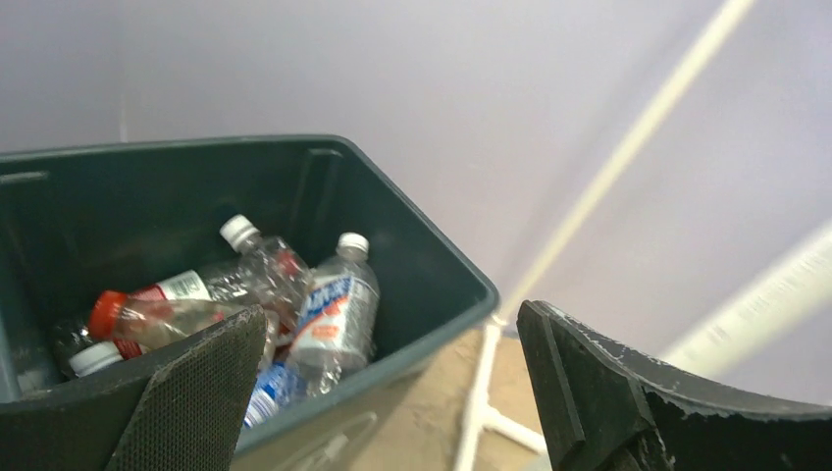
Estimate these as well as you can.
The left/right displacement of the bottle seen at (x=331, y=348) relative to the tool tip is seven centimetres left.
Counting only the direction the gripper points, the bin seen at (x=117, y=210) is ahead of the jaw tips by fifteen centimetres.
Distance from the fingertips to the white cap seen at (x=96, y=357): thirty-three centimetres.
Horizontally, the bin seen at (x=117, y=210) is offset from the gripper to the left.
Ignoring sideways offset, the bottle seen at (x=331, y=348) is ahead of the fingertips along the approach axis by nine centimetres.
